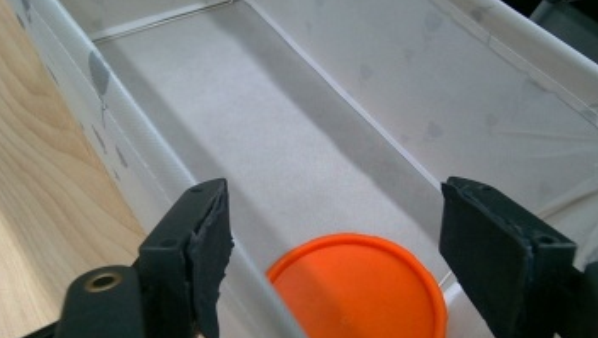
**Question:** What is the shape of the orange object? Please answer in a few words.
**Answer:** Round and flat

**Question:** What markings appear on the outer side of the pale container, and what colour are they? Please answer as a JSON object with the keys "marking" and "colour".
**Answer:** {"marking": "scattered leaf-like spots", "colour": "grey"}

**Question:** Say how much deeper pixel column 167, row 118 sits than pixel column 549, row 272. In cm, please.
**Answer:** 32.3 cm

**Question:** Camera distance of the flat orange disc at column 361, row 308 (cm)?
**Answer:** 31.0 cm

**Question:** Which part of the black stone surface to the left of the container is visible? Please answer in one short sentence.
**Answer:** The surface to the left of the container is not black stone but has a light brown wood-grain appearance.

